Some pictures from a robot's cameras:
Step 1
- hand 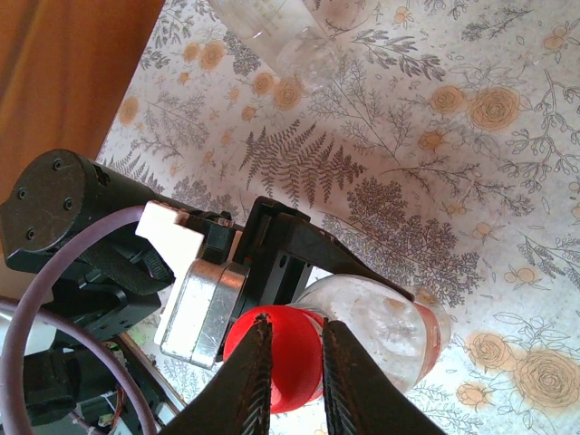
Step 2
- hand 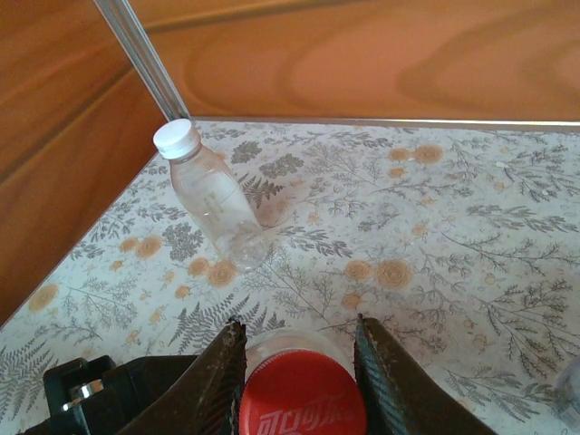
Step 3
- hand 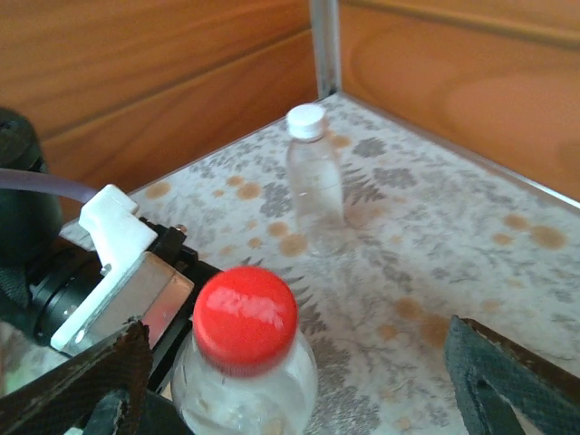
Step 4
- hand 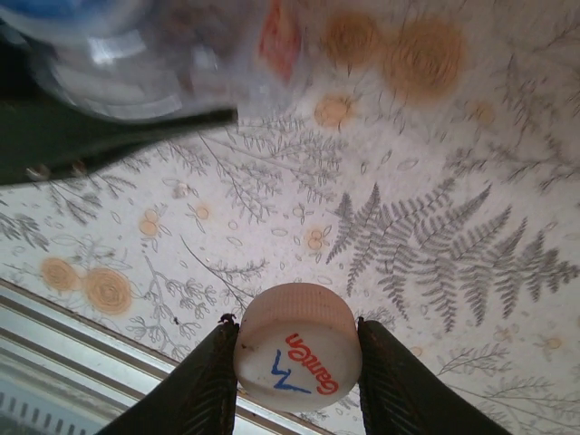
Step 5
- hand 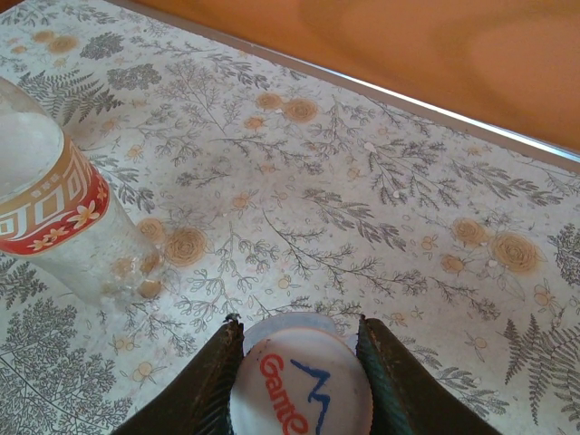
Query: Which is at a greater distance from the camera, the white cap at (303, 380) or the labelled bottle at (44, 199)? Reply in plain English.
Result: Seen from the camera, of the white cap at (303, 380) and the labelled bottle at (44, 199) the further one is the labelled bottle.
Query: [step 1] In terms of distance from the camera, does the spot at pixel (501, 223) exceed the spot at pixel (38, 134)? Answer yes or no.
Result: no
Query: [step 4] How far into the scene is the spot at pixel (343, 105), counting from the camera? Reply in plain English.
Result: The spot at pixel (343, 105) has a depth from the camera of 207 millimeters.
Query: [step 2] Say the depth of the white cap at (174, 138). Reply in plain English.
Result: Relative to the camera, the white cap at (174, 138) sits at a depth of 314 millimeters.
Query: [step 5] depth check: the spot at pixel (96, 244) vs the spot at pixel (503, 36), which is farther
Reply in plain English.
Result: Between the spot at pixel (96, 244) and the spot at pixel (503, 36), the greater distance from the camera belongs to the spot at pixel (503, 36).
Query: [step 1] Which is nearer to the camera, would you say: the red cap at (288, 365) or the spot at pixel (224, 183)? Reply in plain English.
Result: Comparing how far the red cap at (288, 365) and the spot at pixel (224, 183) are from the camera, the nearer is the red cap at (288, 365).
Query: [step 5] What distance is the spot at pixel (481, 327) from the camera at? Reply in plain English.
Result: The range from the camera to the spot at pixel (481, 327) is 274 millimeters.
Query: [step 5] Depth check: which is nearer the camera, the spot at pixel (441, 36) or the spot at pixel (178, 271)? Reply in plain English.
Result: Comparing how far the spot at pixel (441, 36) and the spot at pixel (178, 271) are from the camera, the nearer is the spot at pixel (178, 271).
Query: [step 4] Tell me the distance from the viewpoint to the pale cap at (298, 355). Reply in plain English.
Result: Measured from the camera, the pale cap at (298, 355) is 86 millimeters away.
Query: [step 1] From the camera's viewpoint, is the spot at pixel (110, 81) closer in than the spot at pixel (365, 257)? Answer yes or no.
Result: no
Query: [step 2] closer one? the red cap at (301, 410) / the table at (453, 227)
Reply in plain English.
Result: Comparing the red cap at (301, 410) with the table at (453, 227), the nearer to the camera is the red cap.
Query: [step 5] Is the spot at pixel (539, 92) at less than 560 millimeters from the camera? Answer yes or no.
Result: yes
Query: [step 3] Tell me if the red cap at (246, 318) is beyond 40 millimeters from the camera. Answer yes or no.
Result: yes
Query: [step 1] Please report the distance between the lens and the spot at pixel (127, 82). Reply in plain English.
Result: The camera's distance to the spot at pixel (127, 82) comes out to 621 millimeters.
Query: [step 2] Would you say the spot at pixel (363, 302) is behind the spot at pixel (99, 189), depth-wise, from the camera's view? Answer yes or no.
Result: no
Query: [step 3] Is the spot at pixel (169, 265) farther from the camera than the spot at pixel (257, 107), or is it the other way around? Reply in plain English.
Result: Of the spot at pixel (169, 265) and the spot at pixel (257, 107), the one with the larger depth is the spot at pixel (257, 107).
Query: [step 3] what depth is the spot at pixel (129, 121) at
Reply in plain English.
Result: The z-distance from the camera to the spot at pixel (129, 121) is 633 millimeters.
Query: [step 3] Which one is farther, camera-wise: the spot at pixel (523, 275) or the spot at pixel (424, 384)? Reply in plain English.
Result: When the spot at pixel (523, 275) and the spot at pixel (424, 384) are compared by camera distance, the farther is the spot at pixel (523, 275).
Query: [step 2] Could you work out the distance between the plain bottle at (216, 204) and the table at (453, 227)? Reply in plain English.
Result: A string stretched from the plain bottle at (216, 204) to the table at (453, 227) would measure 273 millimeters.
